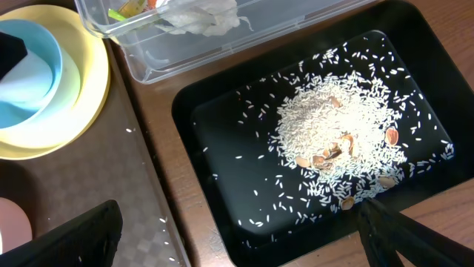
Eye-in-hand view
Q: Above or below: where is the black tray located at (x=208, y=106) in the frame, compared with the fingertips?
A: above
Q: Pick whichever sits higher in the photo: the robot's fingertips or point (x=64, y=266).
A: the robot's fingertips
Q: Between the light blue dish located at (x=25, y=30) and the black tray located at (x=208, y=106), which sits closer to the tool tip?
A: the black tray
